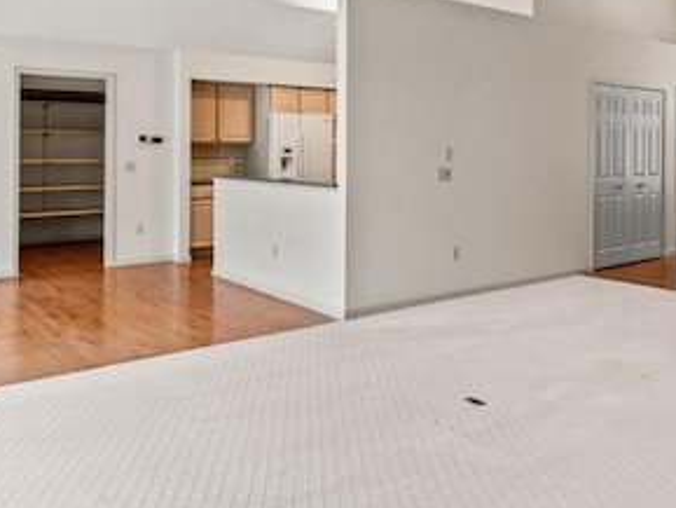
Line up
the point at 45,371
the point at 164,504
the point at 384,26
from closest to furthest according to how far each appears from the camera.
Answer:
the point at 164,504 → the point at 45,371 → the point at 384,26

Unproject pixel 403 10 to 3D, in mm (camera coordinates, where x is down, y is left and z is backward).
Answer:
(-1916, -516, -5176)

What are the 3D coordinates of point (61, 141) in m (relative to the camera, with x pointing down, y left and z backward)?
(-1.51, 3.62, -9.03)

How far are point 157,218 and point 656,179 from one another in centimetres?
569

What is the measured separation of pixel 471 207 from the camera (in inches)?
232

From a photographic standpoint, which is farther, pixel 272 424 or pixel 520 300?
pixel 520 300

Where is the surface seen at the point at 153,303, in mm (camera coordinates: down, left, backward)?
(374, 1514, -5803)

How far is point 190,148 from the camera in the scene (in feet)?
27.0

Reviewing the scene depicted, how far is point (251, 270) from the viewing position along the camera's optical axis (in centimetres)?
634

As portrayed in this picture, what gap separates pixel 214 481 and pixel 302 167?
6297mm

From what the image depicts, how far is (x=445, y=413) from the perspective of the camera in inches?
134

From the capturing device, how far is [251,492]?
2.68m

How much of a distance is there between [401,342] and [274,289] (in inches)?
67.4

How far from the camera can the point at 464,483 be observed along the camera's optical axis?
273 cm

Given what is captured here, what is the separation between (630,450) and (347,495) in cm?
124

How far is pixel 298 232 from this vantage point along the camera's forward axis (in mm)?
5675

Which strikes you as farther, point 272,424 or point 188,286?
point 188,286

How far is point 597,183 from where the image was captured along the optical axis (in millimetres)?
7036

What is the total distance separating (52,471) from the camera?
9.37ft

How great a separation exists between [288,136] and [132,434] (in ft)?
19.0

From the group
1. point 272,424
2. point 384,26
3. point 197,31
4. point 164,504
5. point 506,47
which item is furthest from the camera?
point 197,31

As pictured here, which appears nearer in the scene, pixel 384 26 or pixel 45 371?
pixel 45 371

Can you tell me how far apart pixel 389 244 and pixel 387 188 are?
0.44 m
